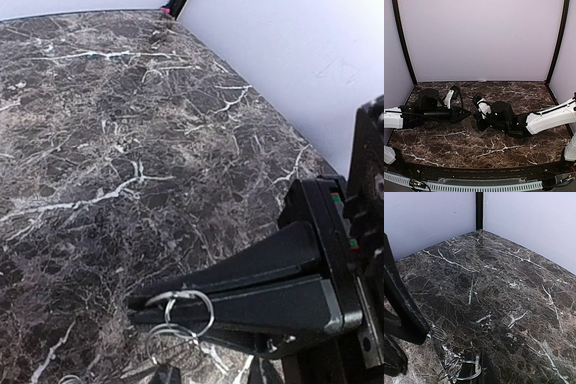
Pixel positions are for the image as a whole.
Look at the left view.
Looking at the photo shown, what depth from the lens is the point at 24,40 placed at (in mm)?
446

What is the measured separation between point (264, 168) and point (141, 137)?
20.4 centimetres

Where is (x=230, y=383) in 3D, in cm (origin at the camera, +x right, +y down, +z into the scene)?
(3.6, 18.7, 29.0)

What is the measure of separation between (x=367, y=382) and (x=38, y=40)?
0.569m

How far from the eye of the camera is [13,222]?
0.289 metres

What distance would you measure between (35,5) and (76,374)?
58.9 centimetres

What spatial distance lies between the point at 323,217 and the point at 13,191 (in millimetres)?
293

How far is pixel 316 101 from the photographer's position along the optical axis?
682mm

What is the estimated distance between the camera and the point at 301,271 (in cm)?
12.4

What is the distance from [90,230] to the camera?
0.325m

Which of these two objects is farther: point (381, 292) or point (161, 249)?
point (161, 249)

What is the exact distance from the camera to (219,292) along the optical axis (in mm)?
124

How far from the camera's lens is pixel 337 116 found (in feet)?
2.183

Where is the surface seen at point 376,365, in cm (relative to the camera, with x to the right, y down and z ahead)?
(7.2, 6.8, 10.5)

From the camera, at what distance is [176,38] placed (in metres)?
0.666

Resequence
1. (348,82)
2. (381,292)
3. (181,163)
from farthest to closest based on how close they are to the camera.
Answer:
(348,82) > (181,163) > (381,292)

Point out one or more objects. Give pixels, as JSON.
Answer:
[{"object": "thin wire ring", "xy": [184, 305]}]

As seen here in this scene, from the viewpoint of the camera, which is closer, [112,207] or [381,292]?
[381,292]
